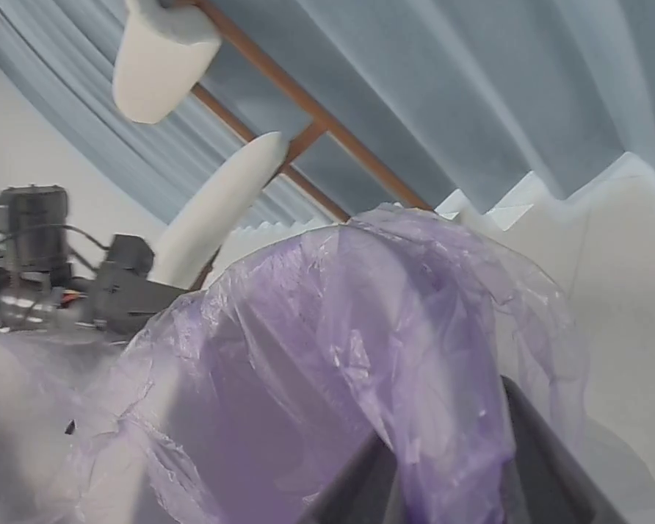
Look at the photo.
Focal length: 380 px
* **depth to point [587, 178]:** 52 cm
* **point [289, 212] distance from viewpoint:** 136 cm
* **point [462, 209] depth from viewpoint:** 82 cm
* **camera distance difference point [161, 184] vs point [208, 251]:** 148 cm
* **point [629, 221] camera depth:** 46 cm
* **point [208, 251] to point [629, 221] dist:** 63 cm
